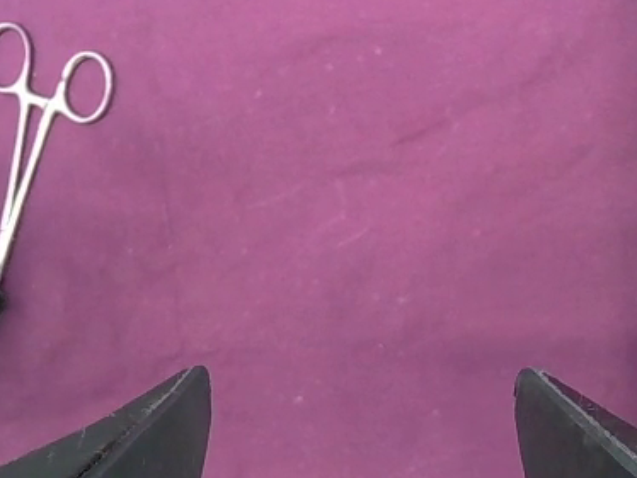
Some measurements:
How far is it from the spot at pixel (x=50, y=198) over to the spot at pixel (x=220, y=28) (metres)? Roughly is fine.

Around 0.10 metres.

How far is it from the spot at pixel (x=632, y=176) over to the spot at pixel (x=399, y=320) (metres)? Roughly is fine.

Around 0.09 metres.

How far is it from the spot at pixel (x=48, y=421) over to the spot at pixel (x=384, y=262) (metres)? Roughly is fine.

Around 0.17 metres.

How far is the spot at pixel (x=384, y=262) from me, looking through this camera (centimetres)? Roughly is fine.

25 centimetres.

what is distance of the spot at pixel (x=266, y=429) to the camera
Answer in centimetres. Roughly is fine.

It's 26 centimetres away.

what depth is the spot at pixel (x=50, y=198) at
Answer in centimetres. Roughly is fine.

The spot at pixel (x=50, y=198) sits about 29 centimetres away.

